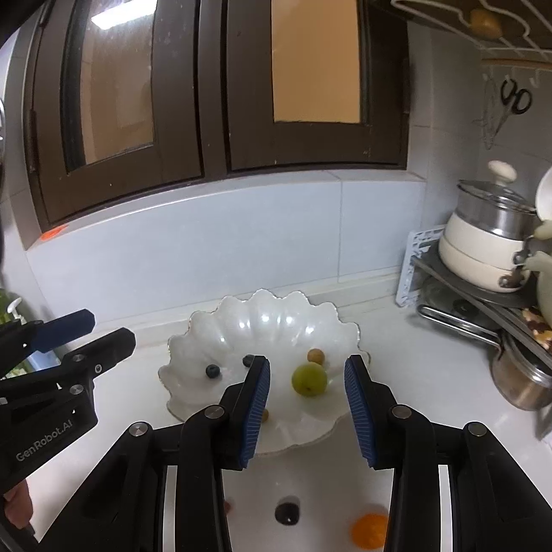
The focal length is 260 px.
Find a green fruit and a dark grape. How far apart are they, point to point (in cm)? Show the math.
Green fruit: at (308, 379), depth ≈ 32.5 cm
Dark grape: at (287, 512), depth ≈ 20.1 cm
Offset across the image ≈ 11.9 cm
Depth offset = 32.5 - 20.1 = 12.4 cm
Total distance = √(offset across the image² + depth offset²) = √(11.9² + 12.4²) = 17.2 cm
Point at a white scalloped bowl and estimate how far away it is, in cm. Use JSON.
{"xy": [269, 314], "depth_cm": 44.2}
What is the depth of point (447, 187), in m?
0.46
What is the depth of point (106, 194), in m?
0.33
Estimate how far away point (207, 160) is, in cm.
36.9
